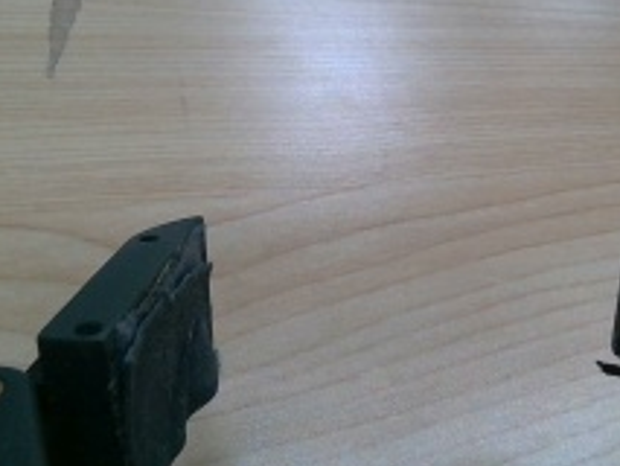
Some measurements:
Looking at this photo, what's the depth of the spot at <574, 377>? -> About 13.2 cm.
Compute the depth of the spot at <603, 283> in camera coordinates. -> About 15.0 cm.
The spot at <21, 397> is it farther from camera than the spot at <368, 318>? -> No.
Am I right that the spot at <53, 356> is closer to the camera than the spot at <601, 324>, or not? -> Yes.
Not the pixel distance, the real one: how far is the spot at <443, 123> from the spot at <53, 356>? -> About 14.1 cm.
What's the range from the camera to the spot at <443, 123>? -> About 18.3 cm.
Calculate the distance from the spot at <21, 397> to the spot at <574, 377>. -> About 11.0 cm.
